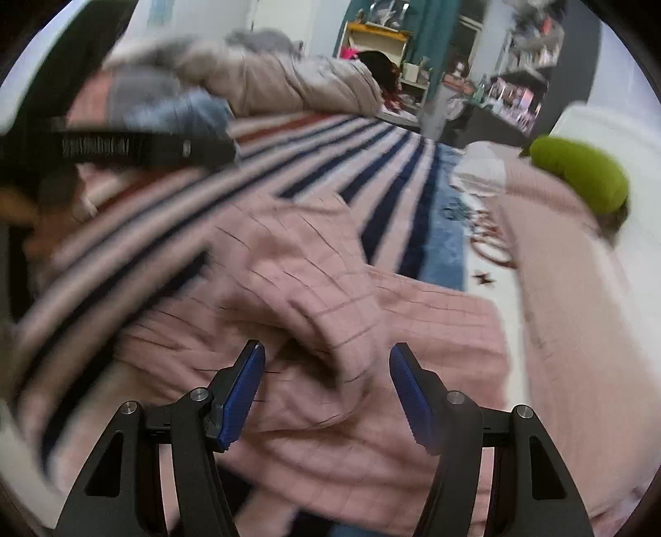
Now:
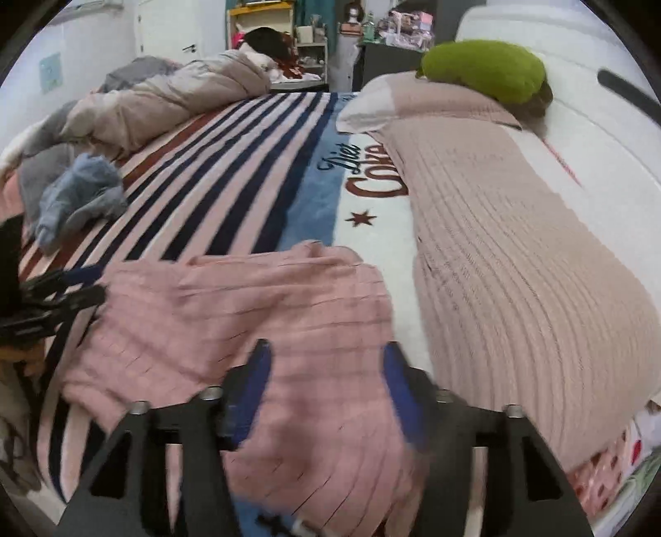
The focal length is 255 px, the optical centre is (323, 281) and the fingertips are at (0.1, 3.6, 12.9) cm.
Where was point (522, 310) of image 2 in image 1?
[598, 393]
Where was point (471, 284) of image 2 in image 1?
[567, 364]
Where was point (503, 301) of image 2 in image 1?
[588, 384]
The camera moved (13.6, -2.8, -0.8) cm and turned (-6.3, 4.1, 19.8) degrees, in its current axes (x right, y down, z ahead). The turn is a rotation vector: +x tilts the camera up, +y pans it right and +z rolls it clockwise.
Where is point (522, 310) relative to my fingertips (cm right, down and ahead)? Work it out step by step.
Match in image 1: (598, 393)
Lens distortion: too large to triangulate
Depth by eye ≈ 15.3 cm
Right of the camera ≈ 15.5 cm
Down from the camera ≈ 2.2 cm
Offset = (right, down, depth) − fingertips = (15.5, 2.2, 15.3) − (0.1, 3.6, 12.9) = (15.4, -1.4, 2.4) cm
Between the fingers? no
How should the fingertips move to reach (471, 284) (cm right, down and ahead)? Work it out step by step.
Match in image 1: (567, 364)
Lens distortion: too large to triangulate
Depth by eye ≈ 20.0 cm
Right of the camera ≈ 13.1 cm
Down from the camera ≈ 0.3 cm
Offset = (right, down, depth) − fingertips = (13.1, 0.3, 20.0) − (0.1, 3.6, 12.9) = (13.0, -3.3, 7.1) cm
Between the fingers? no
